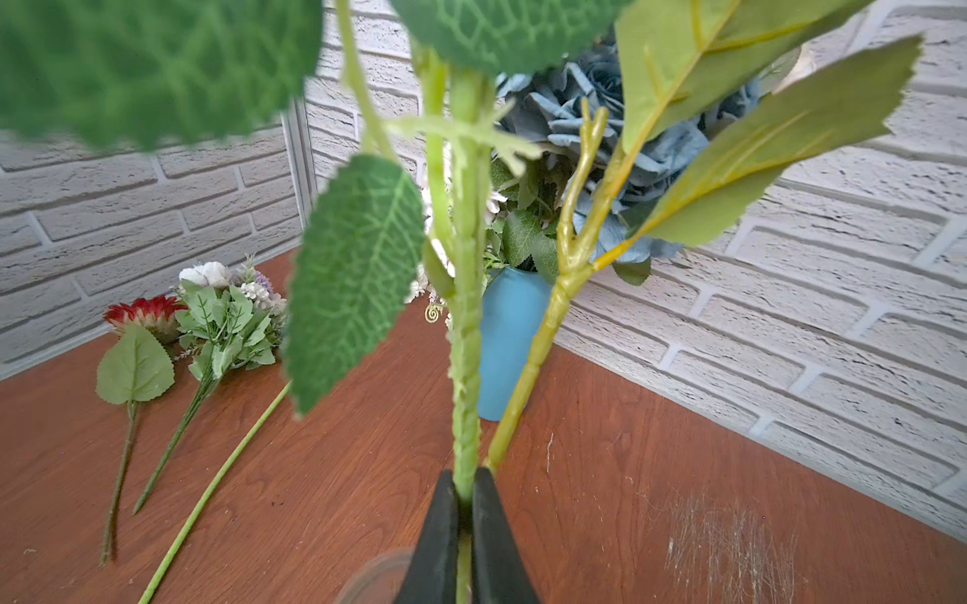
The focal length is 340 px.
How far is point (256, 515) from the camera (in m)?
0.34
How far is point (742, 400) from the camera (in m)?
0.48
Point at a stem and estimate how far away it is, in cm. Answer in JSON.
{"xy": [132, 407], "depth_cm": 40.3}
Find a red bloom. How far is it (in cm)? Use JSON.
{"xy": [152, 313], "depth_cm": 45.6}
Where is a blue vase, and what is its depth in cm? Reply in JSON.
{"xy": [519, 292], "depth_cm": 33.3}
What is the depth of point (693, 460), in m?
0.43
